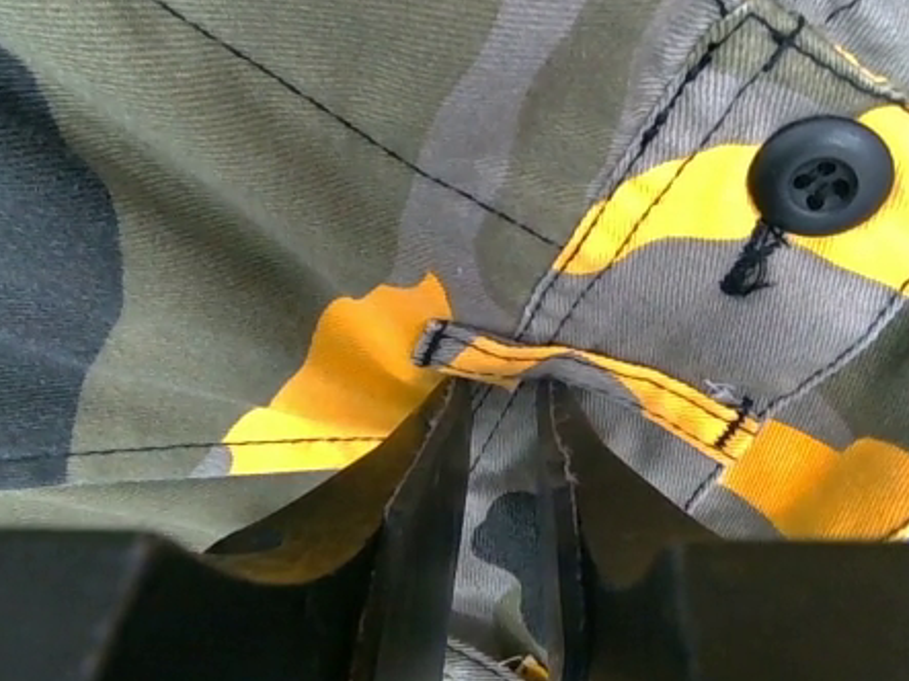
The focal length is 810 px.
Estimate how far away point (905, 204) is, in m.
0.109
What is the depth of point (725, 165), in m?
0.108
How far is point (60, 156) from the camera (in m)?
0.104
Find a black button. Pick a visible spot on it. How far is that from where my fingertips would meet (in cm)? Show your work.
Where the fingertips would meet: at (500, 384), depth ≈ 14.9 cm
Black button: at (823, 175), depth ≈ 10.6 cm
Forward = object depth − fingertip depth = 10.6 − 14.9 = -4.3 cm
Right of the fingertips ≈ 4.5 cm
Down from the fingertips ≈ -3.2 cm
Total distance = √(forward² + right² + down²) = √((-4.3)² + 4.5² + (-3.2)²) = 7.0 cm
